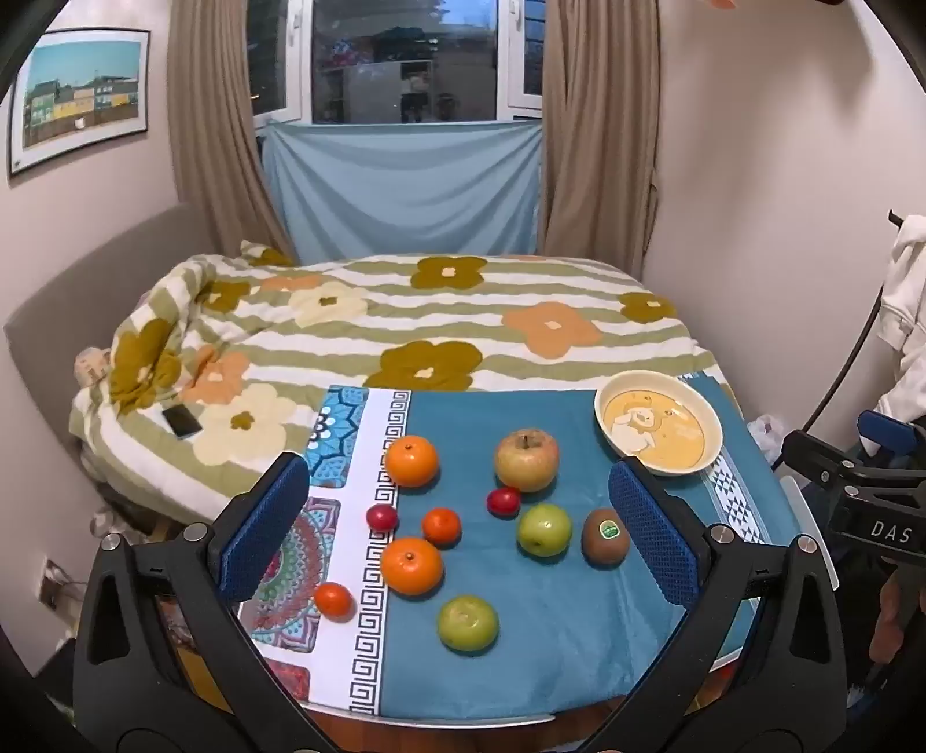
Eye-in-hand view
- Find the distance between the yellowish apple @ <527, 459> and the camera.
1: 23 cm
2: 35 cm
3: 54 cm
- 2
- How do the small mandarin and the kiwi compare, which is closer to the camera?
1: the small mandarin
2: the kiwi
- 1
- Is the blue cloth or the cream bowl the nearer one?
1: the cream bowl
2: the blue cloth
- 2
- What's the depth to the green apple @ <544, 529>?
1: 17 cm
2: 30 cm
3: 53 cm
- 2
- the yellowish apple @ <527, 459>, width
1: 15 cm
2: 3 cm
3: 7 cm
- 3
